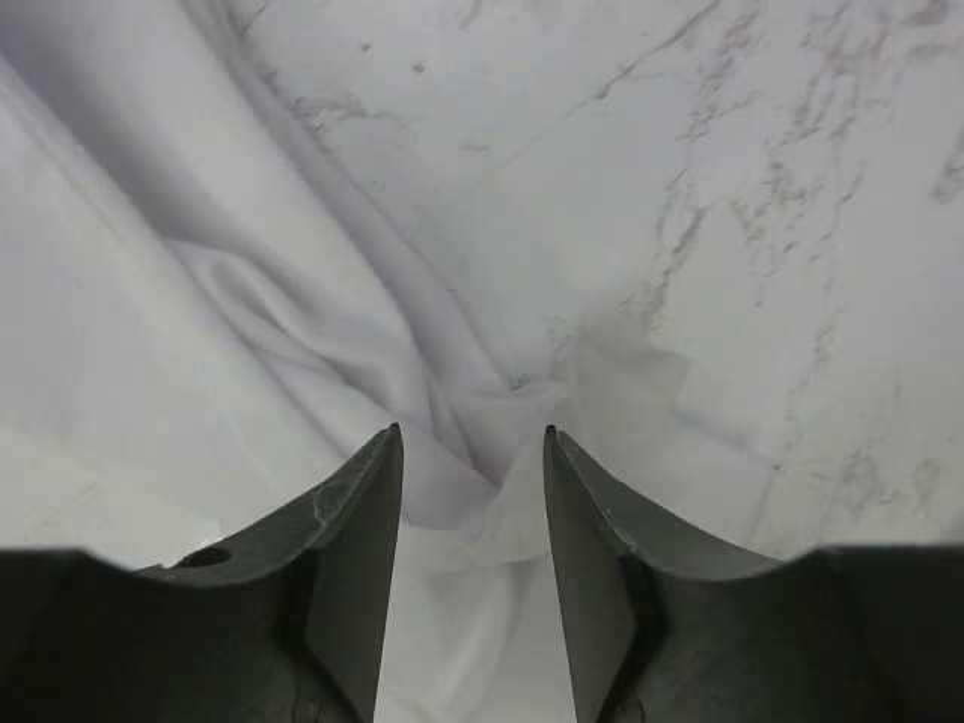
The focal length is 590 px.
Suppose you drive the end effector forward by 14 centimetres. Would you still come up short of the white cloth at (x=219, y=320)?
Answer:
No.
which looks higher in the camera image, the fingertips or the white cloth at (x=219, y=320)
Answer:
The white cloth at (x=219, y=320).
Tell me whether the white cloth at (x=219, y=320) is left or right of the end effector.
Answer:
Left.
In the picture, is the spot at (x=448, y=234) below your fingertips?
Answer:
No.
